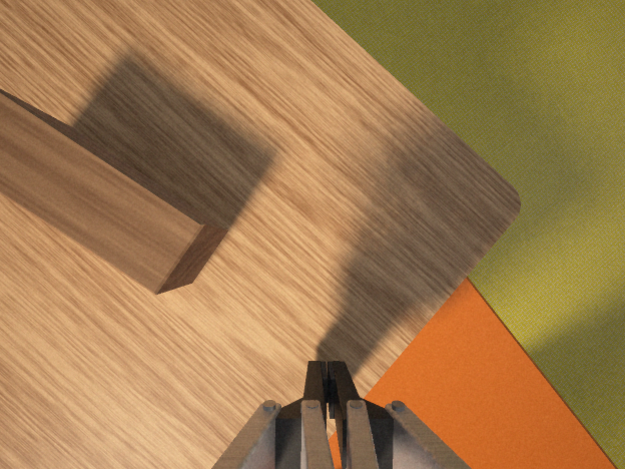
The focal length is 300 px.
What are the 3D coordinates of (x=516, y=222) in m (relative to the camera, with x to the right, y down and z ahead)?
(0.594, -0.033, 0.875)

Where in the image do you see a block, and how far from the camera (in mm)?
(98, 198), 114 mm

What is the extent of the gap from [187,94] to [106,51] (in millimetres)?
47

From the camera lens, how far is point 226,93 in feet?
0.527

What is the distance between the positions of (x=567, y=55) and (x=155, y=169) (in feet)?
4.081

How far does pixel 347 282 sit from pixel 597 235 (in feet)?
3.603

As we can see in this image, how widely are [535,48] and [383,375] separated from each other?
45.85 inches

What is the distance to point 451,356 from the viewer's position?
0.162 m

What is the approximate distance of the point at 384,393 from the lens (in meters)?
0.159

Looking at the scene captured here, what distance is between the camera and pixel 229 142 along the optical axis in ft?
0.523

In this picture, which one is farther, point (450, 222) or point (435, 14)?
point (435, 14)

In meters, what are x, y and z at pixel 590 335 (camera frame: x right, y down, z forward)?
(0.806, 0.293, 0.870)

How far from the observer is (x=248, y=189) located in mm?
159

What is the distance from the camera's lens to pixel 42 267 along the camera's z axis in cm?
15.2

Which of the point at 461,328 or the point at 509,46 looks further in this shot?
the point at 509,46

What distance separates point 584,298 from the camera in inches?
34.42

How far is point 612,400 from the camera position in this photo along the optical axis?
864 millimetres

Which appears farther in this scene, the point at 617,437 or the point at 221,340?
the point at 617,437
